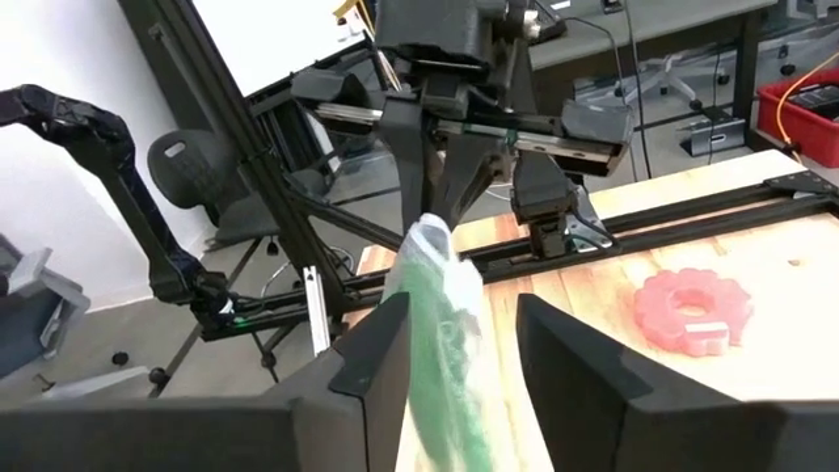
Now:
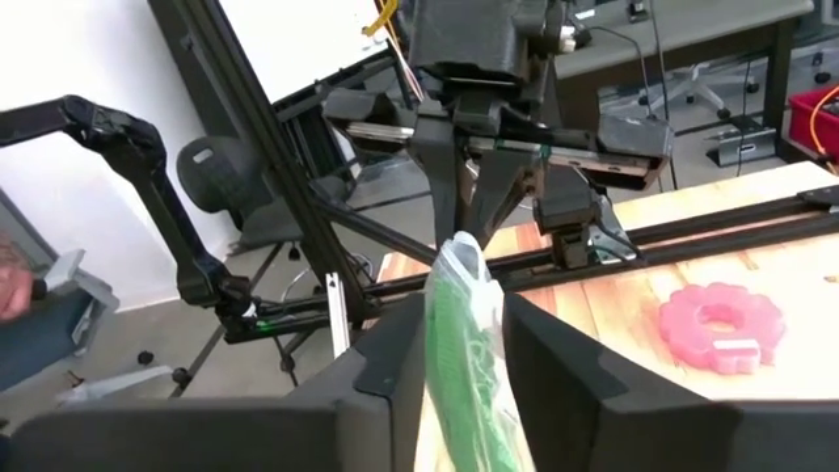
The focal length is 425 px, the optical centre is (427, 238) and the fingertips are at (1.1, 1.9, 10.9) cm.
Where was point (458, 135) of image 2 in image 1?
[426, 118]
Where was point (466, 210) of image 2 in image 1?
[433, 192]
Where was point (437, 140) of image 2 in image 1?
[405, 123]
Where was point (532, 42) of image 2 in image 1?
[496, 26]
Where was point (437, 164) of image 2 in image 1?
[404, 146]
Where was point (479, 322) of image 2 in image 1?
[453, 303]
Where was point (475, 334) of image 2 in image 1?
[447, 315]
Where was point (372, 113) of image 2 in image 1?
[341, 94]
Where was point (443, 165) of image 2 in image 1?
[411, 148]
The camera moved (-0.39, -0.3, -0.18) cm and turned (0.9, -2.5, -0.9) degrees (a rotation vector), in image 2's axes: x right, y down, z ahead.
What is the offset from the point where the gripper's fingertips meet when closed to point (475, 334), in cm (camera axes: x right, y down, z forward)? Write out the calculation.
Match in image 1: (447, 315)
Lens distortion: small, but the shift is too small to rely on once the turn is undone
Depth by eye ≈ 12.4 cm
Right of the camera = (x - centre x) * depth / focal length = (475 - 427) * 12.4 / 425 = 1.4 cm
Down from the camera = (y - centre y) * depth / focal length = (334 - 238) * 12.4 / 425 = 2.8 cm
Offset = (right, down, depth) - fingertips = (1.4, 2.8, 12.4) - (1.1, 1.9, 10.9) = (0.3, 0.9, 1.5) cm
Is that point where the fingertips would close? maybe
